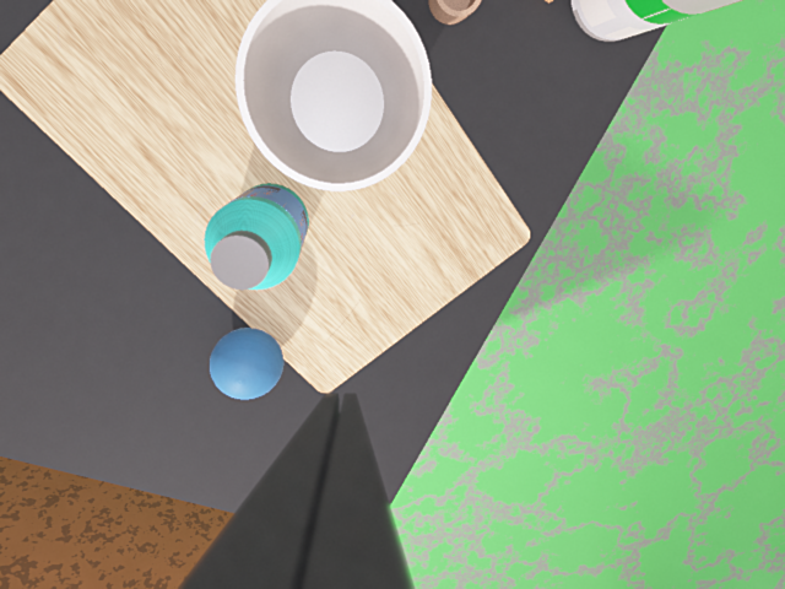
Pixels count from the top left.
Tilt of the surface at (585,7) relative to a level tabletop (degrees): 90
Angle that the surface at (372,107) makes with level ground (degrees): 0
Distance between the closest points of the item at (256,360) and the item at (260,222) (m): 0.056
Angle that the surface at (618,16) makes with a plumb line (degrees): 0
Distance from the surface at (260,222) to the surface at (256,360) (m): 0.124
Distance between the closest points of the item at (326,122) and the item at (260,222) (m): 0.024
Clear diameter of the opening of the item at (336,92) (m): 0.089
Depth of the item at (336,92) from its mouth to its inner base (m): 0.106
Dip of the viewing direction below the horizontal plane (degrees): 68
